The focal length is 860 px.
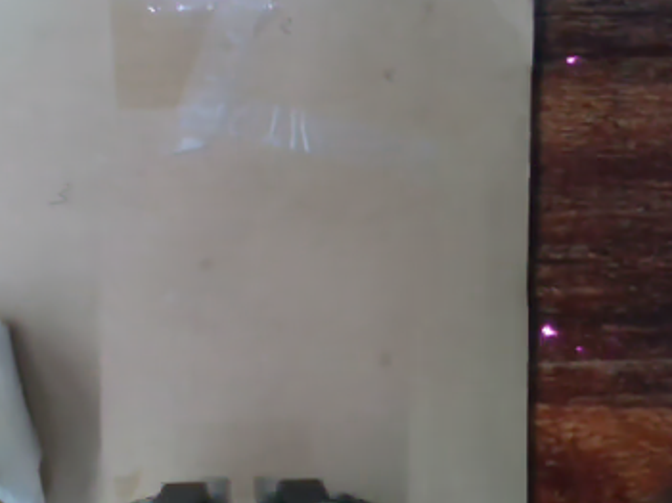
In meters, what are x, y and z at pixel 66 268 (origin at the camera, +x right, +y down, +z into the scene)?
(-0.123, 0.008, 0.384)

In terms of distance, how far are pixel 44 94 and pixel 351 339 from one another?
6.97 inches

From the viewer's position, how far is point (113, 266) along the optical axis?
0.39 m

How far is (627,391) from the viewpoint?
0.42 meters

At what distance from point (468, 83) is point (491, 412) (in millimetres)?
151

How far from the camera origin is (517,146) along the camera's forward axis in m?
0.40

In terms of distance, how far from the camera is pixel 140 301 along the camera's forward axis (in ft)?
1.27

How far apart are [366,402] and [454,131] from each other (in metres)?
0.13

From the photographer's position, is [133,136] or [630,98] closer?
[133,136]

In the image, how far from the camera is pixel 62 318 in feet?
1.27

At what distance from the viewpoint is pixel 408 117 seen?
1.289 feet

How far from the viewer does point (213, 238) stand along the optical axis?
38.9 centimetres

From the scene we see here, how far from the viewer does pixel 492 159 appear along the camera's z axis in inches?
15.69

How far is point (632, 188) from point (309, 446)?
0.19 meters

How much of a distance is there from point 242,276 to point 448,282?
0.10 meters

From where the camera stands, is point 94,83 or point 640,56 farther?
point 640,56

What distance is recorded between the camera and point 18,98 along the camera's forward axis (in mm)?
375

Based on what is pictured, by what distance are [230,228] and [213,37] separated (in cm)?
8.5

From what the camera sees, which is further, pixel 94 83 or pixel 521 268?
pixel 521 268

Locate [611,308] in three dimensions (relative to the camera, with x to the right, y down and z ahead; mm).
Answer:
(127, 27, 415)

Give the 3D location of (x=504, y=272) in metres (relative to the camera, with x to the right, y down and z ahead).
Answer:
(0.077, 0.010, 0.404)
